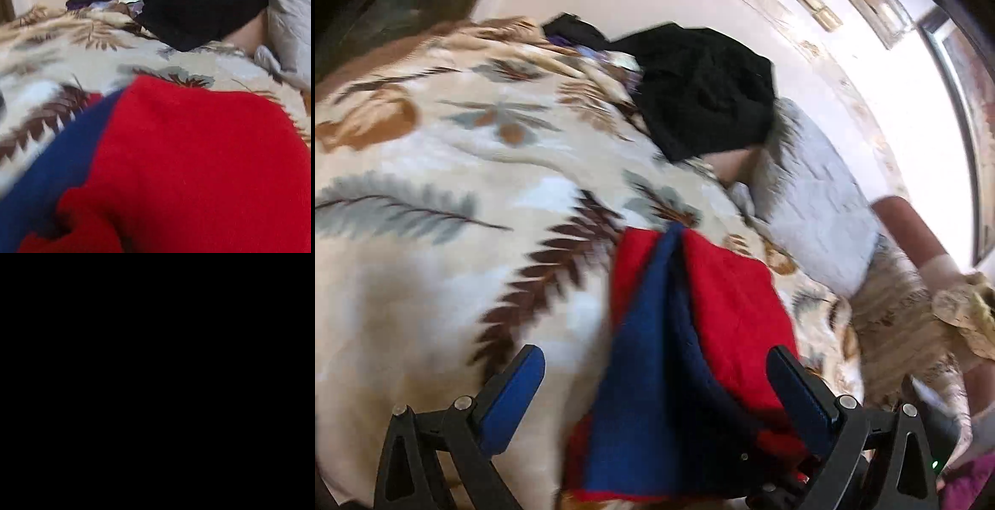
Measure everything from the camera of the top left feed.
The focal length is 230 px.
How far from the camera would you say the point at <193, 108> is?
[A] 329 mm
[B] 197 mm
[B] 197 mm
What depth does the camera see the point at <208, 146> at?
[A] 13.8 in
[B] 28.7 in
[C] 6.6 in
[C] 6.6 in
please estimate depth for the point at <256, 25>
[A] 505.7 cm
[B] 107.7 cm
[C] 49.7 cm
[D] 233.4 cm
[C] 49.7 cm
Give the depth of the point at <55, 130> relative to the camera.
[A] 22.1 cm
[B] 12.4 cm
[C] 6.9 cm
[A] 22.1 cm
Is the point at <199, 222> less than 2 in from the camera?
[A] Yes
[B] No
[B] No
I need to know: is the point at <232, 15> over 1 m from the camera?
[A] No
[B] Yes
[A] No
